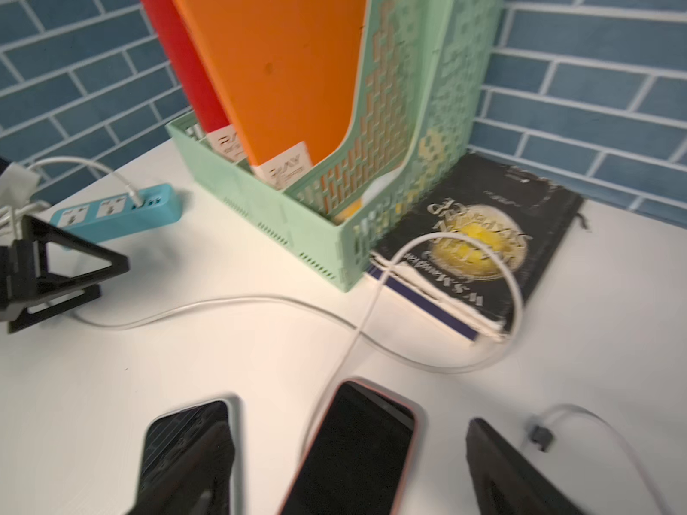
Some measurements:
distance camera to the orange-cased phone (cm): 22
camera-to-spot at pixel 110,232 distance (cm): 39
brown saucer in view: no
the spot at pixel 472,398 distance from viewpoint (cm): 24
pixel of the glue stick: not in the image
